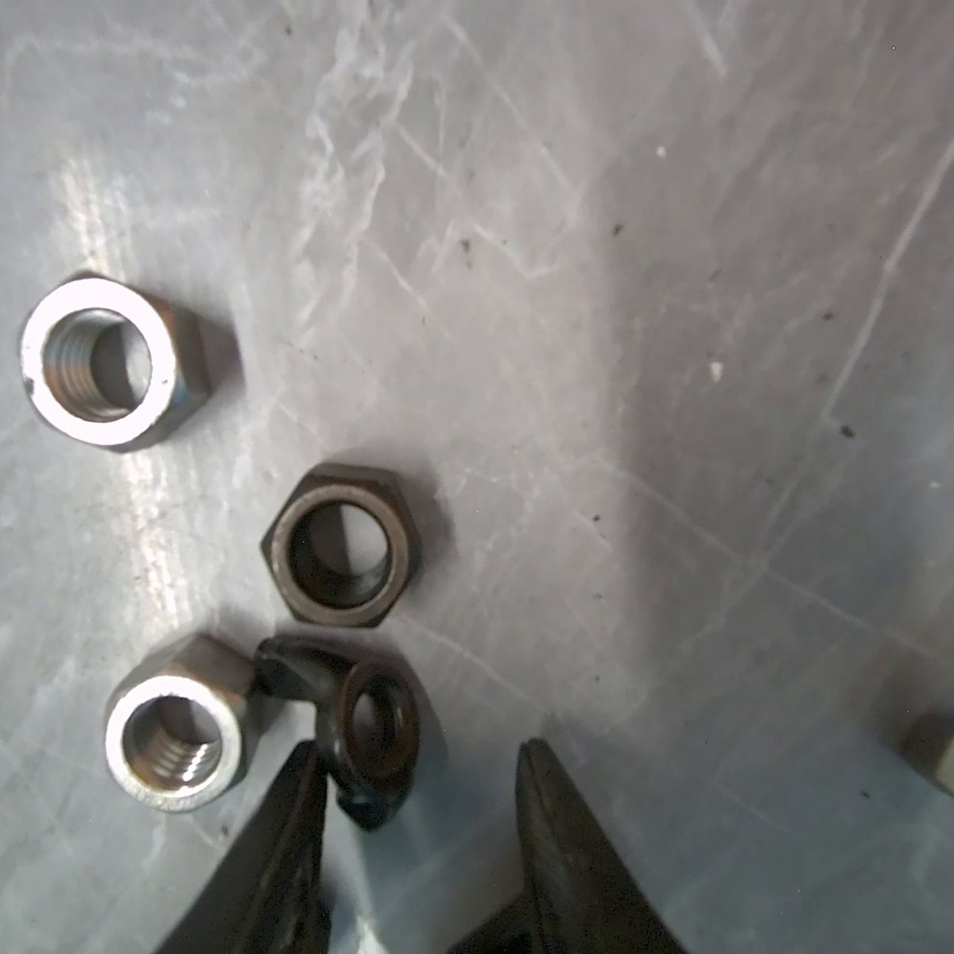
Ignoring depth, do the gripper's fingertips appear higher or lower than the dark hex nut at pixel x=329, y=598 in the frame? Lower.
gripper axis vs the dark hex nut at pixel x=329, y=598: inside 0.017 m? no
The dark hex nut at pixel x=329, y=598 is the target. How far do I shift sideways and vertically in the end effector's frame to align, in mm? Left: 14 mm, up: 28 mm.
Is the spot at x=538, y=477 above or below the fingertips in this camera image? Above.
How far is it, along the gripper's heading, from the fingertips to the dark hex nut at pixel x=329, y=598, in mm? About 10 mm.
